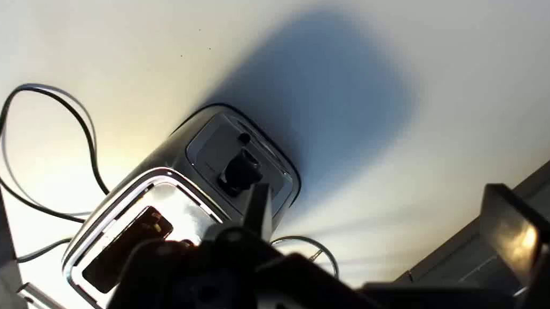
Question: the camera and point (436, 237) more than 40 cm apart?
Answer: yes

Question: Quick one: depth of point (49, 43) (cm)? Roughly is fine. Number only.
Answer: 56

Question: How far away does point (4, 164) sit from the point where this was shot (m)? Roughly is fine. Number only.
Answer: 0.66

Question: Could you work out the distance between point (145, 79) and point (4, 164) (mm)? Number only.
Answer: 303

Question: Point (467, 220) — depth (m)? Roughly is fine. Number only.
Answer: 0.50

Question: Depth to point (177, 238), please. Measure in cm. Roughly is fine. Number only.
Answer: 40

